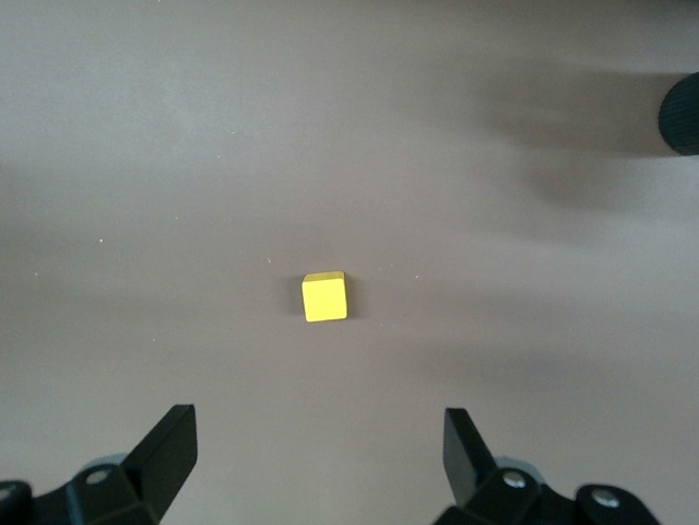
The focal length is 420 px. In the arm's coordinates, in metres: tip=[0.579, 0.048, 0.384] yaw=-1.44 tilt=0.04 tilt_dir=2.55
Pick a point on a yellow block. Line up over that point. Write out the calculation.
Yellow block: at (323, 289)
Where the gripper would land: (349, 266)
Offset right in the image ≈ -0.030 m
Offset up in the image ≈ -0.020 m
Image right, in the arm's axes = (cos(yaw), sin(yaw)) = (cos(-1.44), sin(-1.44)) = (0.130, -0.991)
Image up, in the arm's axes = (-sin(yaw), cos(yaw)) = (0.991, 0.130)
Move = offset right · image right + offset up · image up = -0.030 · (0.130, -0.991) + (-0.020) · (0.991, 0.130) = (-0.024, 0.027) m
New position = tip + move = (0.579, 0.048) + (-0.024, 0.027) = (0.555, 0.075) m
Length of the move = √((-0.024)² + 0.027²) = 0.036 m
Lined up before moving (within 0.02 m)? 0.036 ≥ 0.02, so no
